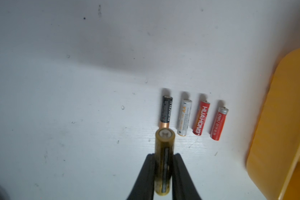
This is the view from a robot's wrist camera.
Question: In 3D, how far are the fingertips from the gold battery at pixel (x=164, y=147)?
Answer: 0.9 inches.

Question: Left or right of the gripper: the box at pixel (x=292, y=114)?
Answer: Easy: right.

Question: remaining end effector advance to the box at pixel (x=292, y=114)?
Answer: Approximately 2.5 inches.

